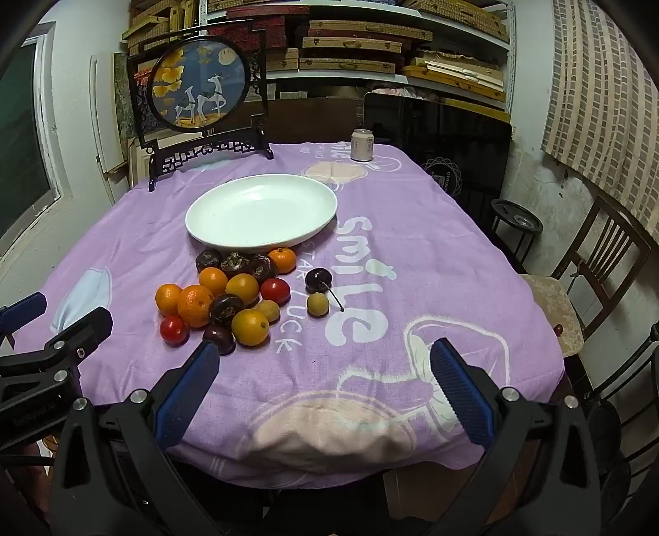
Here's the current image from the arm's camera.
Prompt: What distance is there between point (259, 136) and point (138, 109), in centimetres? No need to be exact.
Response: roughly 41 centimetres

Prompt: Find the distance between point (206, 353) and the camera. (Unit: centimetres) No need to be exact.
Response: Estimated at 9 centimetres.

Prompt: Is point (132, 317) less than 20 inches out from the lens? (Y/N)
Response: Y

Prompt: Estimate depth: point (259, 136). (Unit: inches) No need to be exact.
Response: That's 28 inches.

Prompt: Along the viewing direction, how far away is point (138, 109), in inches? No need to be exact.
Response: It's about 18 inches away.

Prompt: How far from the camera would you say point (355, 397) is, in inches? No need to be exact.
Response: The depth is 8 inches.

